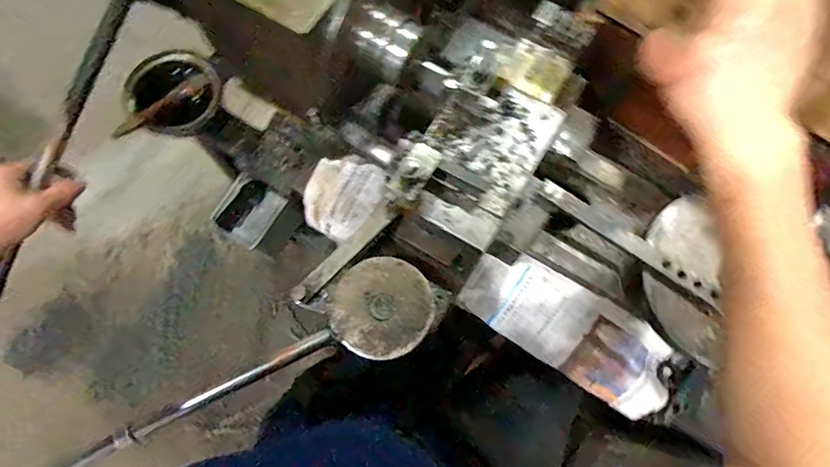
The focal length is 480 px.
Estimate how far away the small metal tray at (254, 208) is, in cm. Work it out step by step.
Endpoints: (264, 184), (228, 240)
Actual span ≈ 10.1 cm
Span in the image = √((264 - 228)² + (240 - 184)²) = 67 px
Distance from the camera = focal length × actual span / span in the image = 480 × 10.1 / 67 = 72.4 cm
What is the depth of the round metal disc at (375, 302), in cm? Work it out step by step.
Endpoints: (328, 308), (436, 308)
Actual span ≈ 10.7 cm
Span in the image = 436 - 328 = 108 px
Distance from the camera = focal length × actual span / span in the image = 480 × 10.7 / 108 = 47.6 cm
